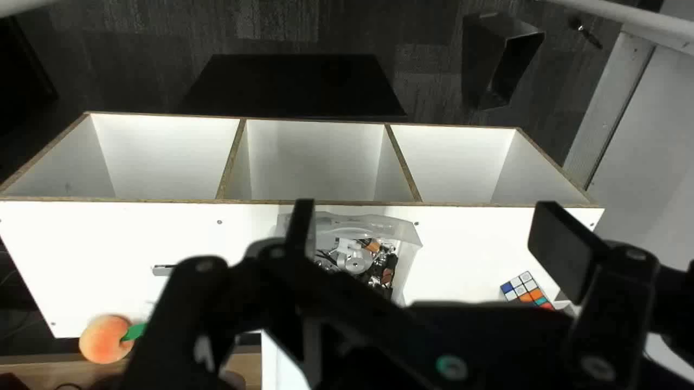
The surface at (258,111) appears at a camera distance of 87.0 cm.
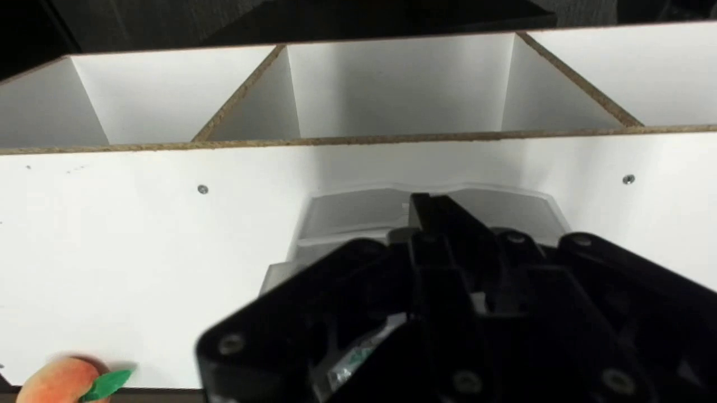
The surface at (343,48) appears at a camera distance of 53.5 cm.
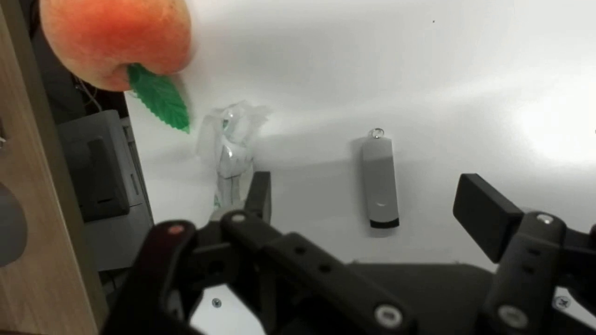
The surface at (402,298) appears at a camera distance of 7.7 cm.
